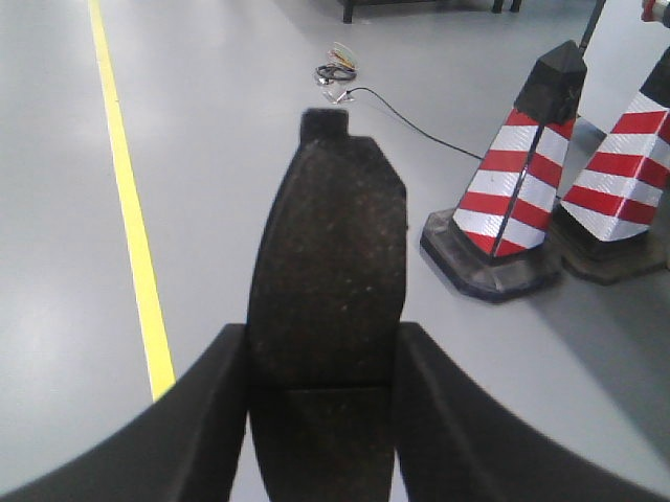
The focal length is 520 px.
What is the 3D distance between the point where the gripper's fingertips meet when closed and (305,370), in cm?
1.1

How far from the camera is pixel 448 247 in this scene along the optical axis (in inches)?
61.09

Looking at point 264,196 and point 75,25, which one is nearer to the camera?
point 264,196

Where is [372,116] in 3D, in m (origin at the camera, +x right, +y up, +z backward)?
(0.217, 0.490, -2.259)

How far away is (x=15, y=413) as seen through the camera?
1.128 m

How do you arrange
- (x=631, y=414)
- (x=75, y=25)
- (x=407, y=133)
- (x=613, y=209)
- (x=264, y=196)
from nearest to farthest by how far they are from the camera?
(x=631, y=414) < (x=613, y=209) < (x=264, y=196) < (x=407, y=133) < (x=75, y=25)

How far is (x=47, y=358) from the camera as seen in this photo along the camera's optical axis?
48.67 inches

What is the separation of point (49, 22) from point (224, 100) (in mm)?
1274

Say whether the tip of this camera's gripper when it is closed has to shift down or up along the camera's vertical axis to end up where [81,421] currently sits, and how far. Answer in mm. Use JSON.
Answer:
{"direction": "down", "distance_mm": 390}

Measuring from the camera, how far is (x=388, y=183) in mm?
114

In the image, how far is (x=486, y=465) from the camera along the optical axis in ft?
0.221

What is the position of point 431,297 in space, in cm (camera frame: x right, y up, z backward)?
(31.1, -19.8, -147.3)

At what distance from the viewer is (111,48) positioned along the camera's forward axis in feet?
8.395

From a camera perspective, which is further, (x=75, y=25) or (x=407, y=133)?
(x=75, y=25)

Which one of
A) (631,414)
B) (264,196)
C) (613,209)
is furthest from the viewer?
(264,196)

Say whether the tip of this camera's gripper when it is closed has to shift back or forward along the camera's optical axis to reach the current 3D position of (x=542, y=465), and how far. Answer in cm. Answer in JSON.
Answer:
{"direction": "back", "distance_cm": 5.3}

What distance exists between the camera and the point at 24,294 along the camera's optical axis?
4.512ft

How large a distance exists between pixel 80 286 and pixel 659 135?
63.20 inches

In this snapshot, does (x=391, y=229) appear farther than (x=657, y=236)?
No

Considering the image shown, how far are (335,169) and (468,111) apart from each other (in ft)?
7.849

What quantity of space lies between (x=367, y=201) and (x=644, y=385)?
58.45 inches

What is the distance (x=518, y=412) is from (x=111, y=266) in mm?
1136

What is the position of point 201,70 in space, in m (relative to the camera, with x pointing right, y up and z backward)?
(-0.575, 0.751, -2.460)

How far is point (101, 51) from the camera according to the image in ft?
8.340

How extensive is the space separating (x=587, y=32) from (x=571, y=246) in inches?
38.03

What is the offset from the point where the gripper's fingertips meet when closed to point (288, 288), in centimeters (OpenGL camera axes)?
(-0.9, 1.6, -0.5)

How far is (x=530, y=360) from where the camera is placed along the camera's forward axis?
133.4cm
